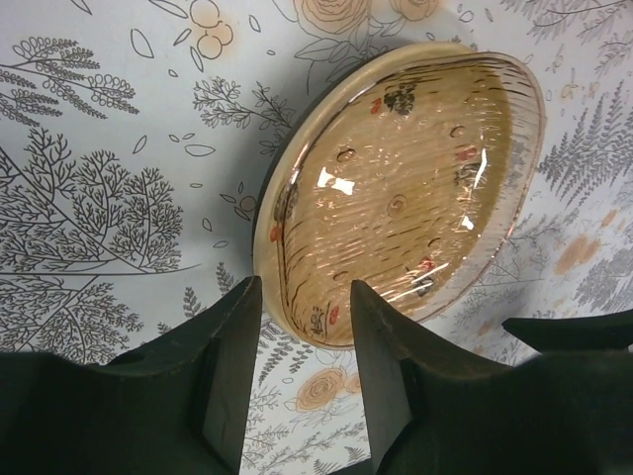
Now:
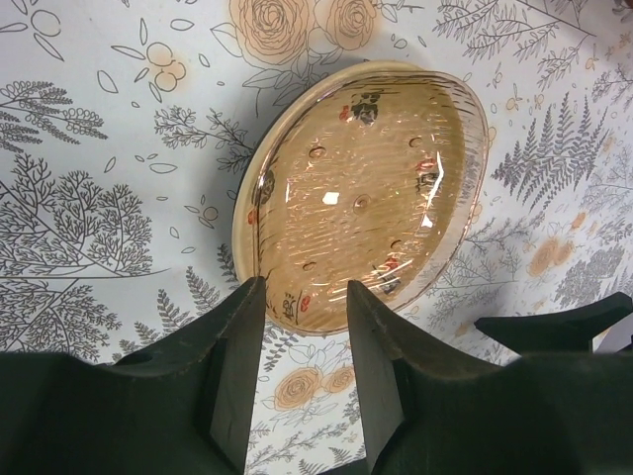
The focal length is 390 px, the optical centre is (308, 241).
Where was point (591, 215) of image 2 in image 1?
[622, 212]
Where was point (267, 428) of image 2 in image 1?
[286, 430]
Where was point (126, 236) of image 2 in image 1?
[153, 227]
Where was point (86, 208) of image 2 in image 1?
[110, 195]
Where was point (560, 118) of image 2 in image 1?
[610, 108]
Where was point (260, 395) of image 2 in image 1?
[283, 397]
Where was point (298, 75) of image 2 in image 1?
[355, 48]
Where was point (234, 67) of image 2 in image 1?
[288, 34]
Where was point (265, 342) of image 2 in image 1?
[293, 343]
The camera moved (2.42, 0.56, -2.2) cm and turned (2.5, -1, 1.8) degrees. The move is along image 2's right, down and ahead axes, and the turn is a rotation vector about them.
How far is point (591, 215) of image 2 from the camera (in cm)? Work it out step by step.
Match in image 1: (622, 212)
Lens distortion: small
Without the rotation = (622, 212) rotated by (-2.5, 1, -1.8) degrees = (632, 219)
Shift in x = 632 - 591 = 41 px
Pixels from centre = 632 - 308 = 324 px
Depth = (focal length * move right - pixels from centre * move ahead) / shift = (390 * 2.42 - 324 * (-2.2)) / 41 = (943.8 - (-712.8)) / 41 = 1656.6 / 41 = 40.4 cm
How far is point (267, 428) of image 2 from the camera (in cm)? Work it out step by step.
Match in image 1: (286, 430)
Lens distortion: small
Without the rotation = (286, 430) rotated by (-2.5, 1, -1.8) degrees = (299, 452)
Shift in x = 299 - 267 = 32 px
Pixels from centre = 299 - 308 = -9 px
Depth = (focal length * move right - pixels from centre * move ahead) / shift = (390 * 2.42 - (-9) * (-2.2)) / 32 = (943.8 - 19.8) / 32 = 924 / 32 = 28.9 cm
